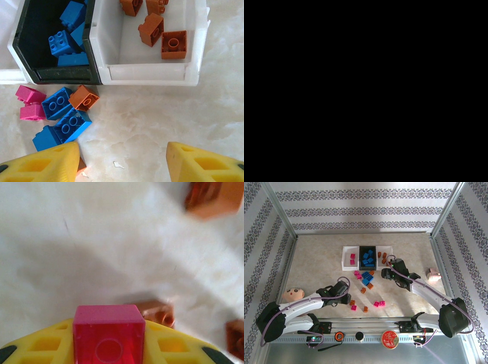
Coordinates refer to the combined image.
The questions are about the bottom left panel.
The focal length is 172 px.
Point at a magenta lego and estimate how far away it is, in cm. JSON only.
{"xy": [109, 322], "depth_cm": 7.1}
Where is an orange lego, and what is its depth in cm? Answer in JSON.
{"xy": [158, 313], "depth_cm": 11.8}
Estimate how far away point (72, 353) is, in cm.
6.8
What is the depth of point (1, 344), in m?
0.11
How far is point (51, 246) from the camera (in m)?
0.12
